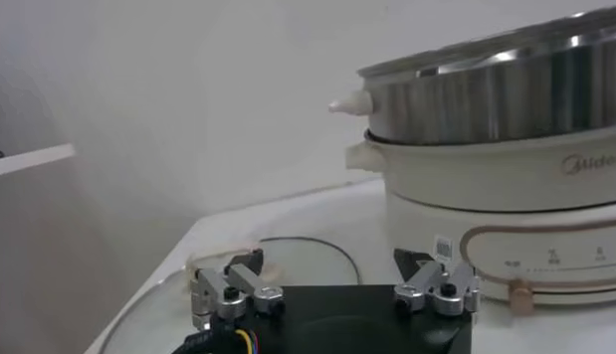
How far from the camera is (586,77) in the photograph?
205 millimetres

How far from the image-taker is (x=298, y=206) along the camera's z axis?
661 millimetres

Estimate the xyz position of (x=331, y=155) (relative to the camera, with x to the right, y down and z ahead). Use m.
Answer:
(0.051, -0.045, 0.704)

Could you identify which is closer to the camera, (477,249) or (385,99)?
(477,249)

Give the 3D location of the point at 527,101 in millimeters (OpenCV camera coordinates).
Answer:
(147, -50, 218)

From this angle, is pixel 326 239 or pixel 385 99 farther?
pixel 326 239

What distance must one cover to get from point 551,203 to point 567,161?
32 mm

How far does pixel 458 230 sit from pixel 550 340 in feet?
0.328

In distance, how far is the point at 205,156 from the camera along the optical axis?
71.1 cm

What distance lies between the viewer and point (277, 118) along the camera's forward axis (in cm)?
68.5

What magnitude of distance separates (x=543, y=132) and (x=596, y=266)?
0.107 m

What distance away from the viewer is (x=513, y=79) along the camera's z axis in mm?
218

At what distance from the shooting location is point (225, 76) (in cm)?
66.3

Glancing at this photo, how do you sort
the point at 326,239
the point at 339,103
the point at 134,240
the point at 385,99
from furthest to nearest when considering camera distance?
the point at 134,240, the point at 326,239, the point at 339,103, the point at 385,99

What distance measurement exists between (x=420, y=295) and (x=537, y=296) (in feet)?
0.510

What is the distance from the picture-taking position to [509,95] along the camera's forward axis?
0.726 ft

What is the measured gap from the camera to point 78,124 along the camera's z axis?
699 mm

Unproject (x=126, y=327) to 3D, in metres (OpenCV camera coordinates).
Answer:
(-0.212, 0.176, 0.381)

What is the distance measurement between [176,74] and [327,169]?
14.43 inches

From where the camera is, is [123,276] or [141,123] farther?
[123,276]

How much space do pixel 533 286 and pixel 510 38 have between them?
7.24 inches

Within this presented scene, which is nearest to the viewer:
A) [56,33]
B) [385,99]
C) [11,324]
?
[385,99]

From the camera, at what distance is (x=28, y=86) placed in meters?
0.678
